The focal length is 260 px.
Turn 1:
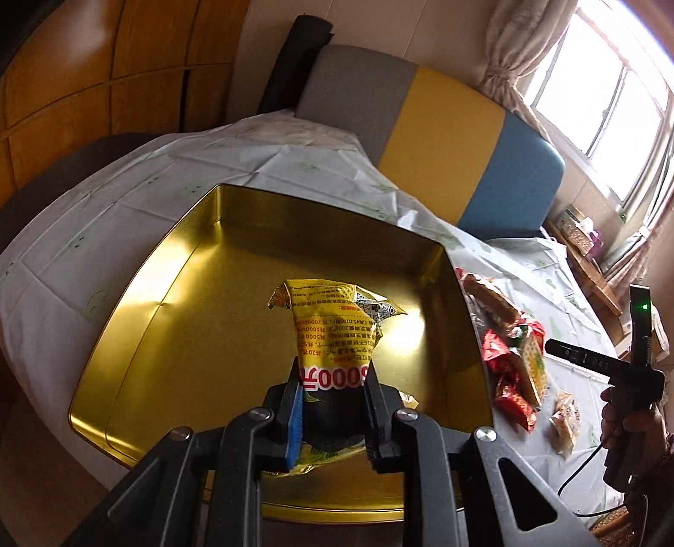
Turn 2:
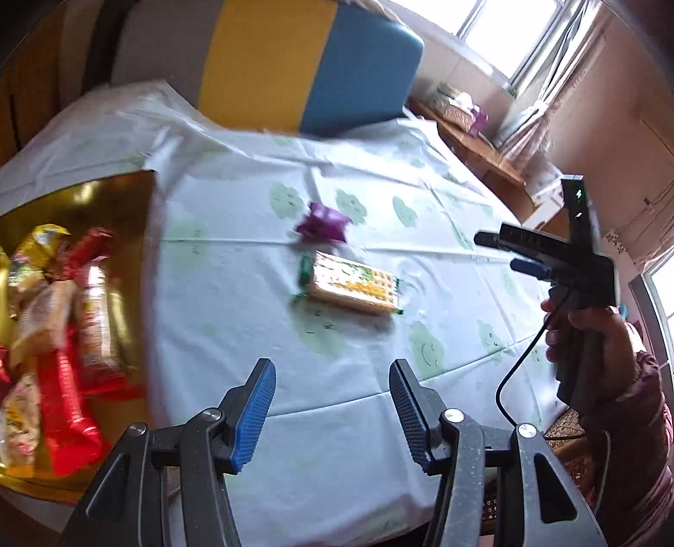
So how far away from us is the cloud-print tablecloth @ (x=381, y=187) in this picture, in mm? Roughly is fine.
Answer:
417
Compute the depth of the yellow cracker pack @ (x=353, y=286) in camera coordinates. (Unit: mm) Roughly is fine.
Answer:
252
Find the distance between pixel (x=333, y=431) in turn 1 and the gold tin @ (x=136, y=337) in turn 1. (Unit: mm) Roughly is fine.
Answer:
171
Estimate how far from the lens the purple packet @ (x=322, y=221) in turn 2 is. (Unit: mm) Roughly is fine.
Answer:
276
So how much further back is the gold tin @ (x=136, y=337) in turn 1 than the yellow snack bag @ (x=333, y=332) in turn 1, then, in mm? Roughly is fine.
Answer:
60
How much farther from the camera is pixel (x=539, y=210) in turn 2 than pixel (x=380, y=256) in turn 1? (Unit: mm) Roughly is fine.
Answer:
972
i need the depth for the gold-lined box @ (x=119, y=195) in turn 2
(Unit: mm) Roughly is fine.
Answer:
194
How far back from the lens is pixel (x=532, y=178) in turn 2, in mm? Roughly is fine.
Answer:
1242
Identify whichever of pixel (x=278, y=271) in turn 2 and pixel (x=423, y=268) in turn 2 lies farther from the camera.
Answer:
pixel (x=423, y=268) in turn 2
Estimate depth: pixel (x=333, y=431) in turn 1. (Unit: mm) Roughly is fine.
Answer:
87
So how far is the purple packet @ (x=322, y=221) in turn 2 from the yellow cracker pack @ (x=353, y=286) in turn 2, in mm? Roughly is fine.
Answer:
78
